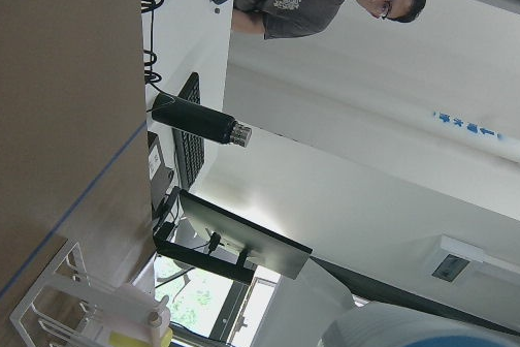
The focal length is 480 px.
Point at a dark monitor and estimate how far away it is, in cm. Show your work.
Position in the image: (265, 248)
Opposite edges: (183, 210), (303, 265)
Span in pixels = sqrt((303 - 183)^2 + (265 - 210)^2) = 132 px
Physical span ≈ 31.6 cm
Distance = focal length * physical span / span in pixels = 480 * 31.6 / 132 = 114.9 cm
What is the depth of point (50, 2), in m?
0.48
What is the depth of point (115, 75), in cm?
65.7
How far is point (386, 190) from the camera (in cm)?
249.6
